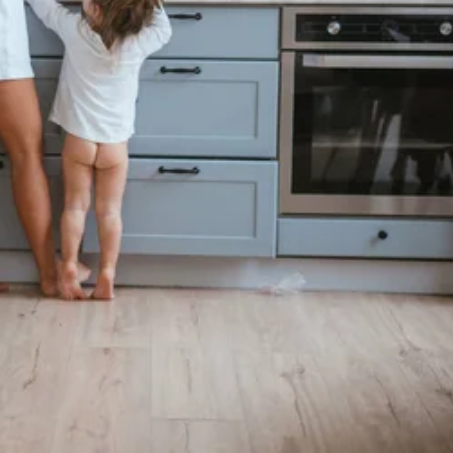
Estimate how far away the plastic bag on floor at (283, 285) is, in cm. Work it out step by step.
Edge pixels: (266, 290), (305, 280)
Actual size ≈ 12.0 cm
Apparent size = √((305 − 266)² + (290 − 280)²) = 40 px
Focal length ≈ 1420 px
Distance from the camera = focal length × actual size / apparent size = 1420 × 12.0 / 40 = 426.0 cm
